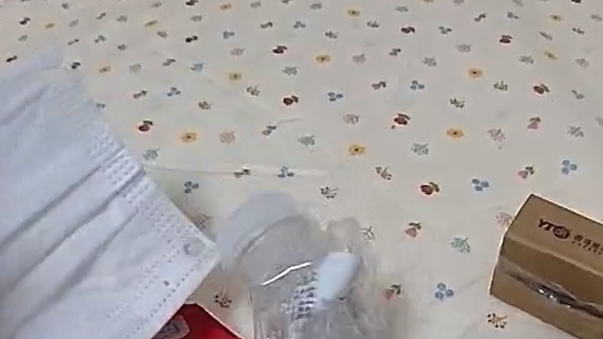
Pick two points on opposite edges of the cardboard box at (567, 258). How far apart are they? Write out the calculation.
Physical span ≈ 3.9 cm
Endpoints: (540, 320), (586, 217)
Span in pixels = √((586 - 540)² + (320 - 217)²) = 113 px
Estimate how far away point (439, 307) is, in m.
0.221
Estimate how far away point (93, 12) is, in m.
0.378
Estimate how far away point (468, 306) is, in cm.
22.0
